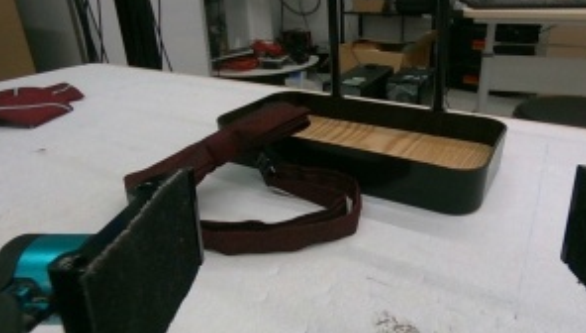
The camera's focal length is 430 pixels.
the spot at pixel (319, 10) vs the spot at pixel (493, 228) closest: the spot at pixel (493, 228)
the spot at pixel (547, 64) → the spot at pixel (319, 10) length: 219.9 centimeters
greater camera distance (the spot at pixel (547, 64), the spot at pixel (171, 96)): the spot at pixel (547, 64)
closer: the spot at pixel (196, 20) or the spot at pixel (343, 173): the spot at pixel (343, 173)
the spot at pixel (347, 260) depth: 21.1 centimeters
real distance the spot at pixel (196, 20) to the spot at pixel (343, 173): 252.5 centimeters
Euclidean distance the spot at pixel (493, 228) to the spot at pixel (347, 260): 8.6 centimeters
